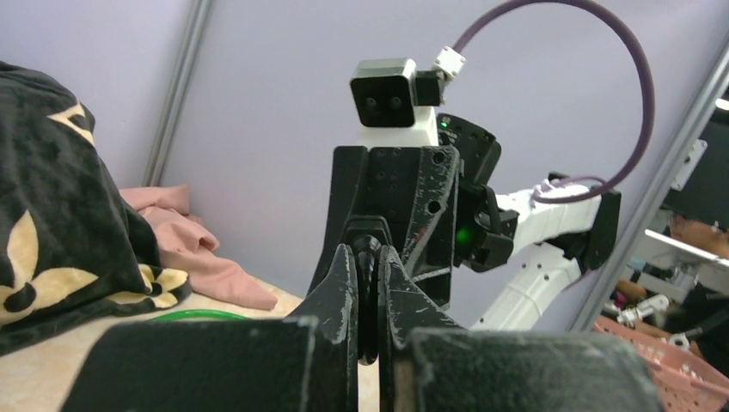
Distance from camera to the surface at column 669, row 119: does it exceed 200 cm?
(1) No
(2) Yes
1
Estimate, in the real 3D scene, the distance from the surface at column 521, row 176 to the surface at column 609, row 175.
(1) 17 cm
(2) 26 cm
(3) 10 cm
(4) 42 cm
1
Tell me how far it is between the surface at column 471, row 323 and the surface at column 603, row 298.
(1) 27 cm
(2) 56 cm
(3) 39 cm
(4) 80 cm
1
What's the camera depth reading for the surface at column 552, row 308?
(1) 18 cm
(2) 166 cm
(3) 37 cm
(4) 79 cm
4
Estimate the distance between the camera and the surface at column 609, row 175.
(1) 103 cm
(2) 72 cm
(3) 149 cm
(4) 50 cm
2
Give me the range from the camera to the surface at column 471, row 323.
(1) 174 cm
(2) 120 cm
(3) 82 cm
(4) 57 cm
3
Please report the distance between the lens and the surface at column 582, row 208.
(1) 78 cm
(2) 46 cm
2
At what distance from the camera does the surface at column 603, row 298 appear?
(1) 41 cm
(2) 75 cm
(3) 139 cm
2
